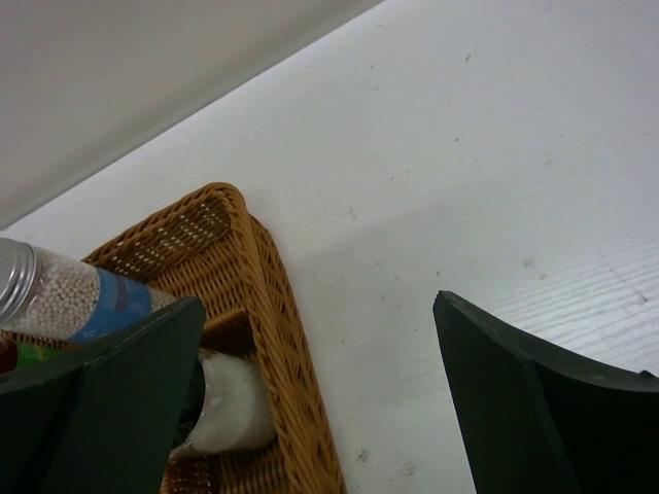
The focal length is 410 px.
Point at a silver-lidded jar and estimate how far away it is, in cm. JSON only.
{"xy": [58, 297], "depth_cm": 27.0}
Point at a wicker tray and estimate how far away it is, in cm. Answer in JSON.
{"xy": [202, 247], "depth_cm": 38.9}
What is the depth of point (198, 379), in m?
0.225
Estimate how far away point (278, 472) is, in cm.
28.3
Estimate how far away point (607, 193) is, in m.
0.270
